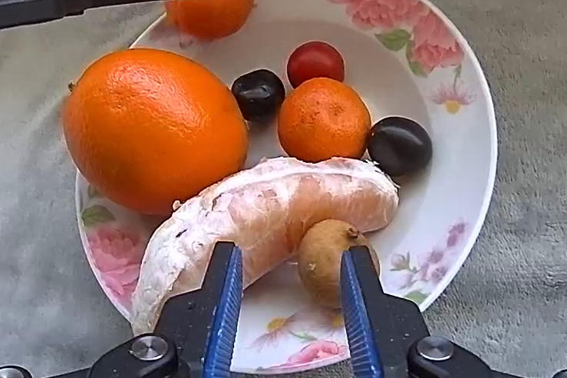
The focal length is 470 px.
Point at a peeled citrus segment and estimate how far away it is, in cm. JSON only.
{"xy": [272, 203], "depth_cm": 14.7}
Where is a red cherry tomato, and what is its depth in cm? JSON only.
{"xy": [311, 61], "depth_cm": 20.2}
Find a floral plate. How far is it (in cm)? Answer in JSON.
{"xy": [408, 61], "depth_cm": 19.1}
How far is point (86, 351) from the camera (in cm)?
19.6
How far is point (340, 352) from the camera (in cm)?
14.1
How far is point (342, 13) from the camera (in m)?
0.208
